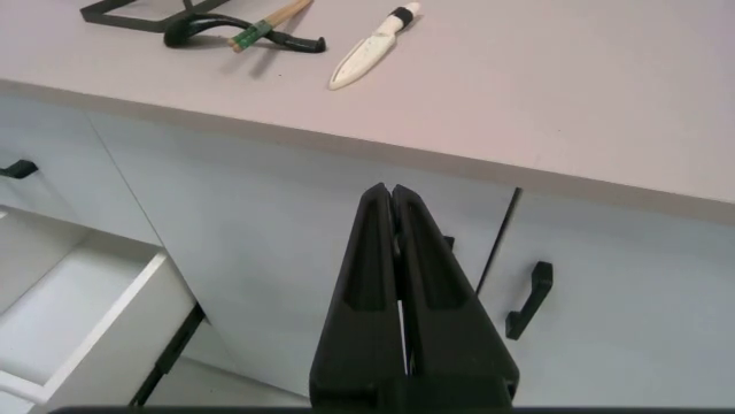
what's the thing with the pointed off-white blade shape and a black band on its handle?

It looks like a small off-white knife or letter opener.

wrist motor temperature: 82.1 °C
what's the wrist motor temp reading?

82.1 °C

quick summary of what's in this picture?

A black gripper points toward white cabinets under a pale countertop with a few small utensil-like items on it, and a drawer is open at the lower left.

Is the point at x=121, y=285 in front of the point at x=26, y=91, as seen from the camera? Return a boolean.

False

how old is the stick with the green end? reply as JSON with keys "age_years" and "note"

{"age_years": null, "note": "can't tell age from a photo"}

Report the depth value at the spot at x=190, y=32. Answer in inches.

15 in.

